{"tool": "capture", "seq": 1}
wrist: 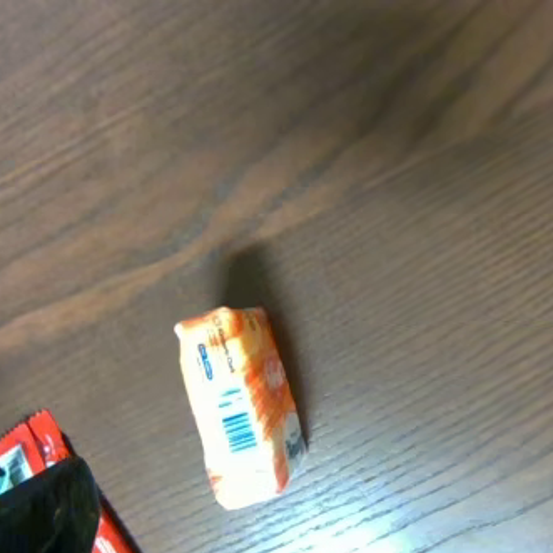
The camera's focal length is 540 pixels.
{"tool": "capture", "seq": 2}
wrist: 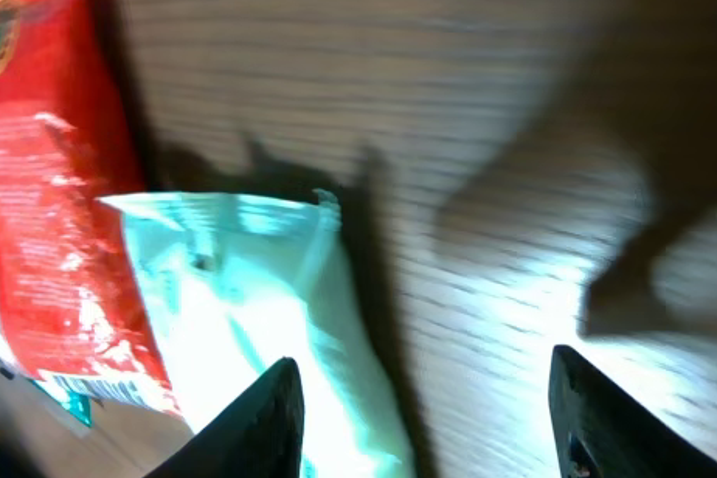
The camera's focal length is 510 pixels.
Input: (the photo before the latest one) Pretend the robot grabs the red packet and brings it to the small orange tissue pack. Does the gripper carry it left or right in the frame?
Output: right
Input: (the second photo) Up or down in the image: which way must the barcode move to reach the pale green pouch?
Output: up
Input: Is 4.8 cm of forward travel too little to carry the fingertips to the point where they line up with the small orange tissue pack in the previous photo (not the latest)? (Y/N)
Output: Y.
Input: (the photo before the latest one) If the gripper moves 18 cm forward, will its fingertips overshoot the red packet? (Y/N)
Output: Y.
